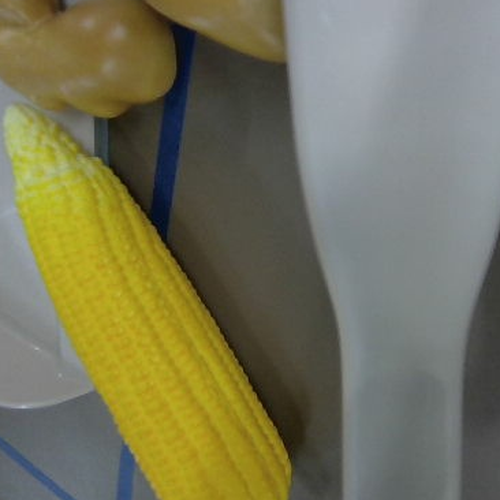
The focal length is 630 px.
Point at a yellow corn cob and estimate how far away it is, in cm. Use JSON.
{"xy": [200, 436], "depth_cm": 23.5}
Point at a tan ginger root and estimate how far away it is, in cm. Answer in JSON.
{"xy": [100, 55], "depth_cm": 19.9}
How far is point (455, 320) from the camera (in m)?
0.14
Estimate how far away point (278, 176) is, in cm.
22.1
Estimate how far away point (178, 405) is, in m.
0.23
